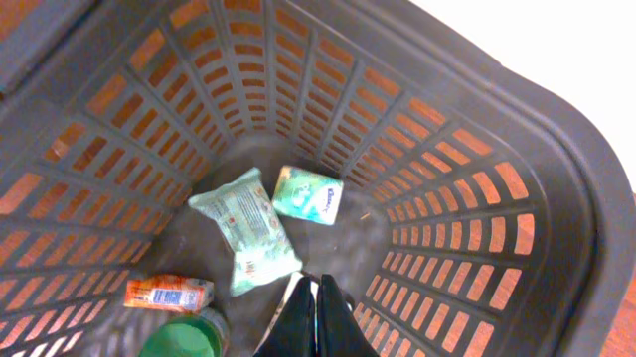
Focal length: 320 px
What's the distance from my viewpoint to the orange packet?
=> approx. 12.4 inches
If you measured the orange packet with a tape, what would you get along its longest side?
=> approx. 3.2 inches
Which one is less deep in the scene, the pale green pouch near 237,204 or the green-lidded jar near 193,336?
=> the green-lidded jar
